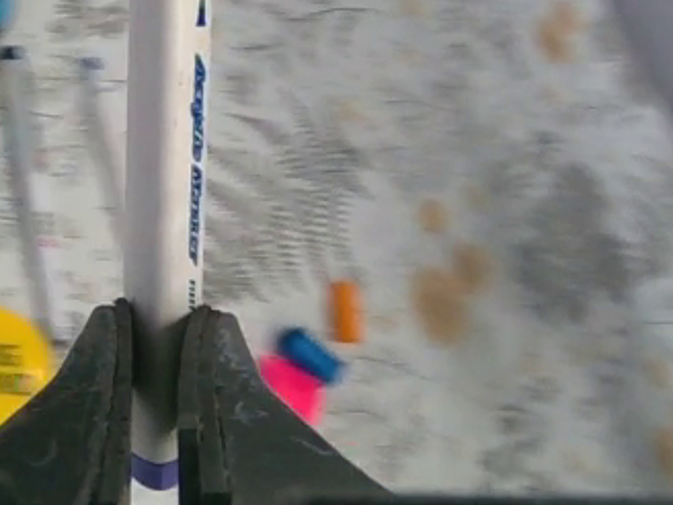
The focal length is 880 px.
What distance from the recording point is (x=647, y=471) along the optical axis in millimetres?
606

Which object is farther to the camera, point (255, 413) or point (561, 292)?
point (561, 292)

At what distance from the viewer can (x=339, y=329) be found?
1.478 ft

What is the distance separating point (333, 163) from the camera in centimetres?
49.0

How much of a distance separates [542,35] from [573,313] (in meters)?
0.218

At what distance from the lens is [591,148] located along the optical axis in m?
0.683

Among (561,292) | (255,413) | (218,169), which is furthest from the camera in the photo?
(561,292)

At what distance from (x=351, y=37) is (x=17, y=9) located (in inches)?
8.57

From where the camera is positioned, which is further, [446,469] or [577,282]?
[577,282]

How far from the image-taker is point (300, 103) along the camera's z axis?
1.597ft

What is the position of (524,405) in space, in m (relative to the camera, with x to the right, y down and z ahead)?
(0.105, 0.088, 0.538)

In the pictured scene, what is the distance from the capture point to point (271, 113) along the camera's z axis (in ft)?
1.538

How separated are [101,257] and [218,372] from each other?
278mm

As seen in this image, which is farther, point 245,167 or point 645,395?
point 645,395

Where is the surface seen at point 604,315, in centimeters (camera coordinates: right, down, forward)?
(17.4, 4.1, 62.5)

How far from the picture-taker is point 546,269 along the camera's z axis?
596mm

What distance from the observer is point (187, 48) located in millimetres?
126

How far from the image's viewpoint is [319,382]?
42.4 centimetres

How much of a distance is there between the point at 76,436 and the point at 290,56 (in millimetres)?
426

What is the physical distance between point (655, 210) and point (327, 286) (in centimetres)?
35.9

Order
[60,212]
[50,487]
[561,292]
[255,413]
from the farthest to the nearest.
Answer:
[561,292] > [60,212] > [255,413] > [50,487]

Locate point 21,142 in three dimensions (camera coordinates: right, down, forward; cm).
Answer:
(-13.3, -4.6, 35.6)
